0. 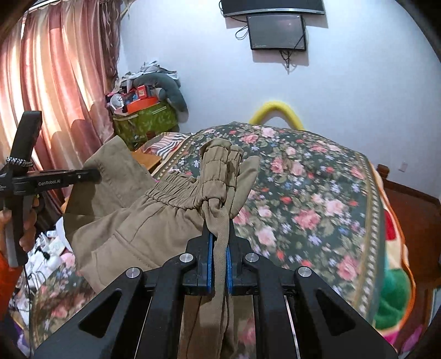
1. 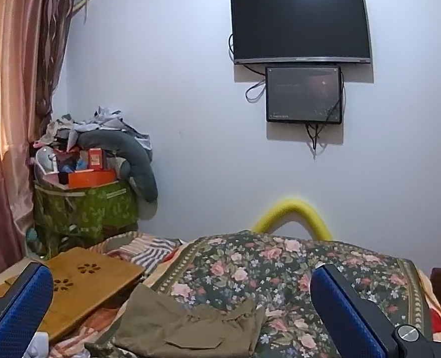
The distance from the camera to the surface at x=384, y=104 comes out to 1.416 metres.
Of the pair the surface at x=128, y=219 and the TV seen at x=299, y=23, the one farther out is the surface at x=128, y=219.
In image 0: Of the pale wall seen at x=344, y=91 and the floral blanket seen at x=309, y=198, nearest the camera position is the floral blanket.
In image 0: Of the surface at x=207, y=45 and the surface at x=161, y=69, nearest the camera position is the surface at x=207, y=45.
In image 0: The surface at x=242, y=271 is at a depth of 0.070 metres.
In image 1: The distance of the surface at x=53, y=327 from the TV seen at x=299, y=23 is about 1.652 metres.
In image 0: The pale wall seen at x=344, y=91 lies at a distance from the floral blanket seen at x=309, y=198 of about 1.056 metres.
